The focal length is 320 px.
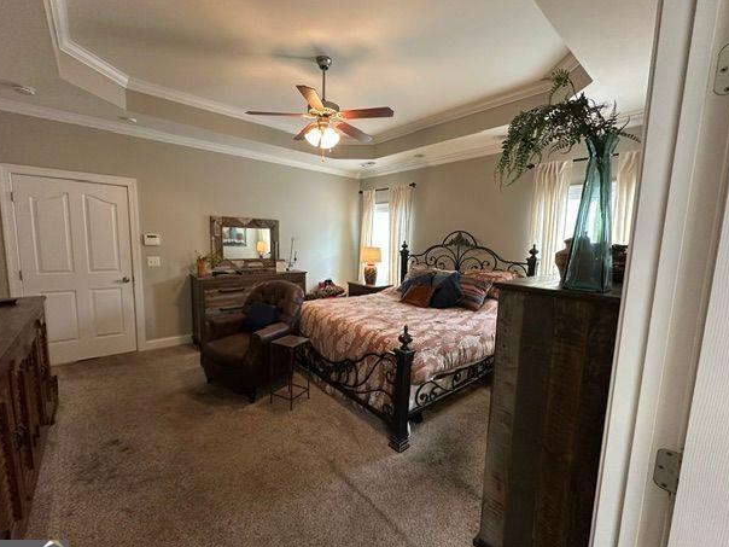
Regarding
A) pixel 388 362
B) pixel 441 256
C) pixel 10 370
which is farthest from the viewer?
pixel 441 256

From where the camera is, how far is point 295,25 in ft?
7.67

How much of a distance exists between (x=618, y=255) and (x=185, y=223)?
449cm

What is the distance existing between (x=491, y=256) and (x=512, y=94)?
6.11 feet

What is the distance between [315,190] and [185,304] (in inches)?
103

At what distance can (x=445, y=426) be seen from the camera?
253cm

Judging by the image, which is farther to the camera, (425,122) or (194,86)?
(425,122)

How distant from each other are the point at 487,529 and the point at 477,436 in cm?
102

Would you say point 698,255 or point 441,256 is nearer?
point 698,255

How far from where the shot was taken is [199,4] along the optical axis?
2137 mm

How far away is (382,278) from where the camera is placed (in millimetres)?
5695

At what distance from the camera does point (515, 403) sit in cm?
133

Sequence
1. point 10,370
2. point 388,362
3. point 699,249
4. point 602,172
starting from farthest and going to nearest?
point 388,362, point 10,370, point 602,172, point 699,249

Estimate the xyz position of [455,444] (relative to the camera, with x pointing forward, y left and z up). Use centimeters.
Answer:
(231, -66, -124)

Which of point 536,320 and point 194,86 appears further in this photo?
point 194,86

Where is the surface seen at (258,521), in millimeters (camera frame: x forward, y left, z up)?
(1677, 548, -1294)

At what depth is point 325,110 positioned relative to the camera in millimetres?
2608

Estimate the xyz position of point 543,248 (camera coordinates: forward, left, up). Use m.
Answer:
(3.65, -2.03, 0.28)

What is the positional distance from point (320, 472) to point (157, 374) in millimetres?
2329

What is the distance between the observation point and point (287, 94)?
3425 millimetres

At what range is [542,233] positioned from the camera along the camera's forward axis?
3674 mm

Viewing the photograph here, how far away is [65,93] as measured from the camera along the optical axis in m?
2.87

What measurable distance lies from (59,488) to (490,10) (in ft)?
12.9
